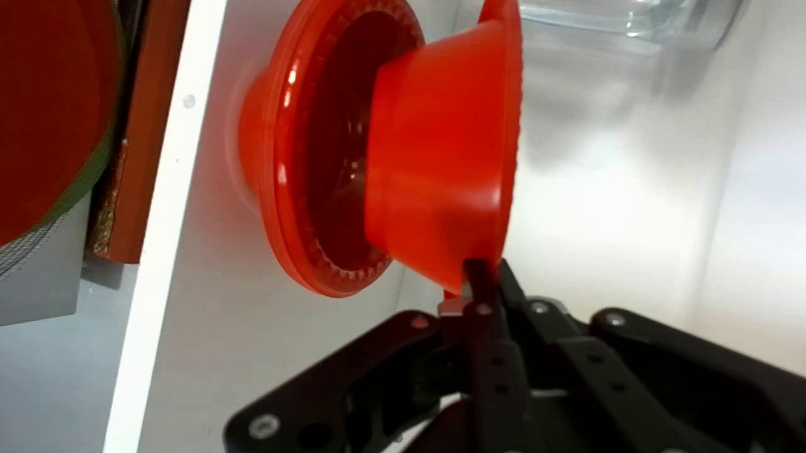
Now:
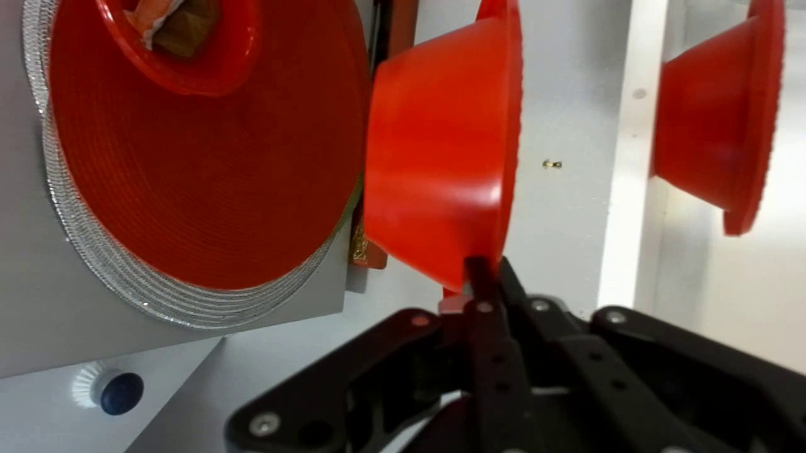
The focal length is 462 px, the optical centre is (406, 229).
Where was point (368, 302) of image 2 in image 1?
[122, 301]
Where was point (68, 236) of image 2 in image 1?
out of view
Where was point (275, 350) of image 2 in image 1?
[18, 349]
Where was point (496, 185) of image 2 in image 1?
moved
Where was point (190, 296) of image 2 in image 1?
out of view
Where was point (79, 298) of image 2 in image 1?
out of view
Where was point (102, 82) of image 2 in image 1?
out of view
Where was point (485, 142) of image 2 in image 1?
moved
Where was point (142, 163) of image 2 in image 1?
out of view
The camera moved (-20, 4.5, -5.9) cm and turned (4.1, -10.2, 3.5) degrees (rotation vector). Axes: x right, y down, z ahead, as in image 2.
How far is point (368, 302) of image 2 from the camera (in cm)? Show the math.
Same point in image 1: (122, 301)
Lens distortion: small
With the camera's turn undone = (122, 301) rotated by (-4.1, 10.2, -3.5) degrees = (227, 341)
Parallax in x = 227 − 368 = -141 px
Pixels from centre = 227 − 406 = -179 px
Depth = (focal length × move right − pixels from centre × move ahead) ÷ parallax = (462 × (-20) − (-179) × (-5.9)) ÷ (-141) = (-9240 − 1056.1) ÷ (-141) = -10296.1 ÷ (-141) = 73.0 cm
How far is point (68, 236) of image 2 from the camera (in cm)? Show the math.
Same point in image 1: out of view, so can't triangulate
Depth by eye ≈ 36.6 cm
